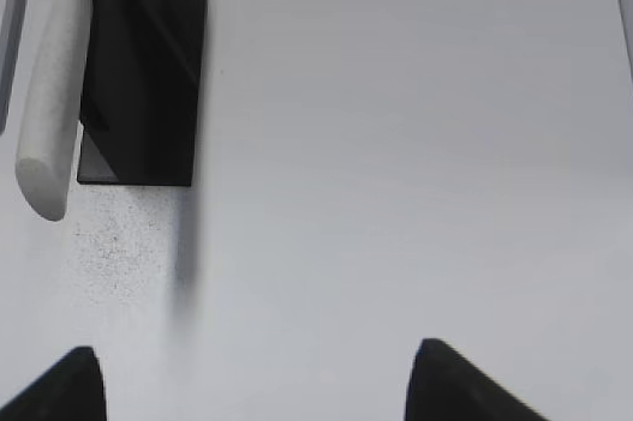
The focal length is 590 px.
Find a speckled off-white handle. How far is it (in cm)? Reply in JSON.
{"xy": [51, 116], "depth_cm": 24.9}
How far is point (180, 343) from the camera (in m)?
0.36
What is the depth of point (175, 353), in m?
0.36
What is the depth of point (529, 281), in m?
0.37
